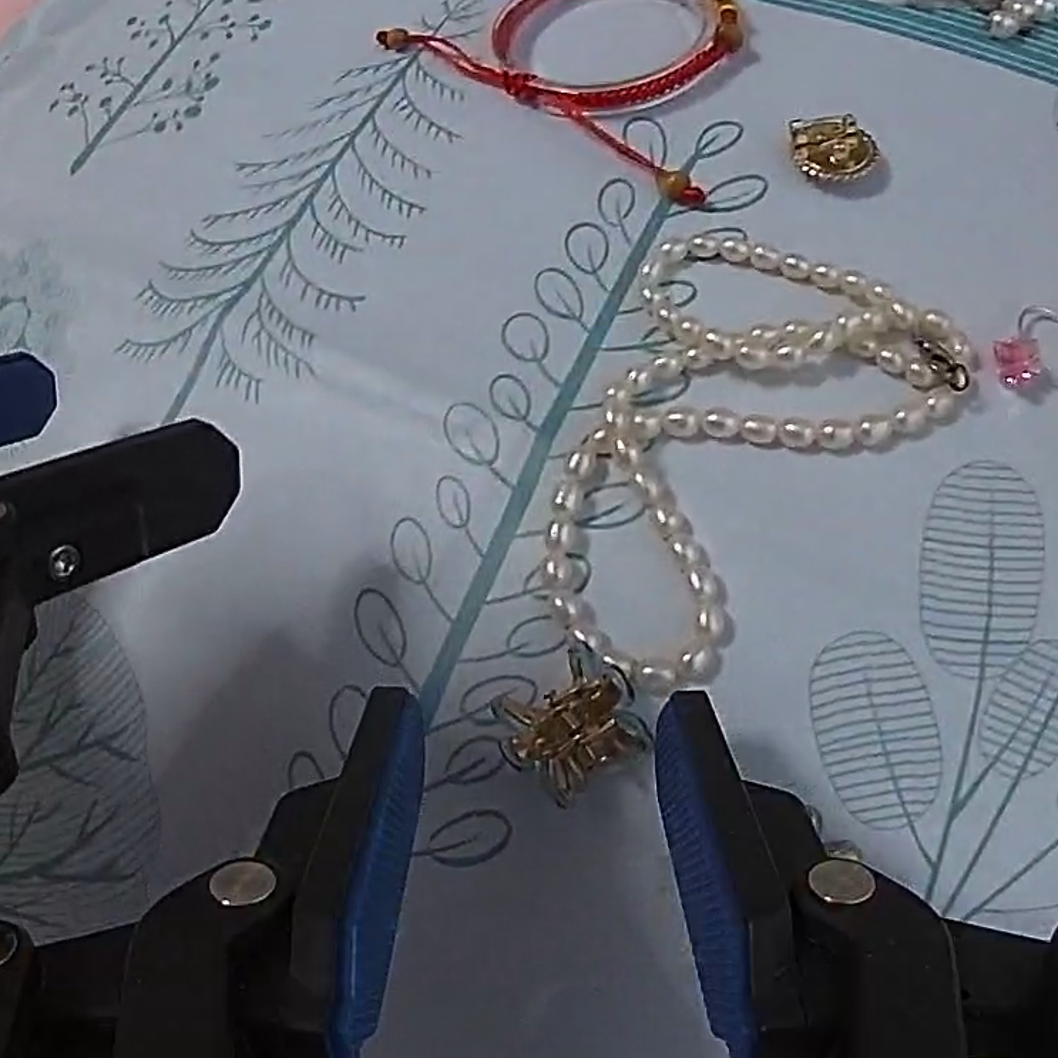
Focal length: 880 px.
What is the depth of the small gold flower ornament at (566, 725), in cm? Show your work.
True size ≈ 2.4 cm
Opposite edges: (514, 765), (628, 679)
Size in pixels = √((628 - 514)² + (765 - 679)²) = 143 px
Distance from the camera = focal length · true size / size in pixels = 880 · 2.4 / 143 = 14.8 cm
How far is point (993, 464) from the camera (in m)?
0.143
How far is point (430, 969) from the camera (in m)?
0.131
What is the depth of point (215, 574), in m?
0.167
